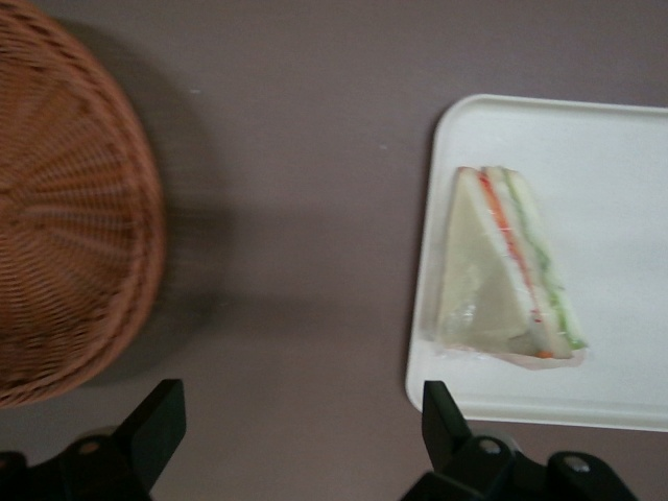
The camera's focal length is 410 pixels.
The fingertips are 0.175 m off the table.
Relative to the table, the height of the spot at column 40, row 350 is 0.027 m.
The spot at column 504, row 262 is 0.050 m above the table.
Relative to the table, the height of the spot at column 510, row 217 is 0.024 m.
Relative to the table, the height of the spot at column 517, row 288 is 0.067 m.
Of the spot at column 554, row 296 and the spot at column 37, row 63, the spot at column 37, row 63 is lower.
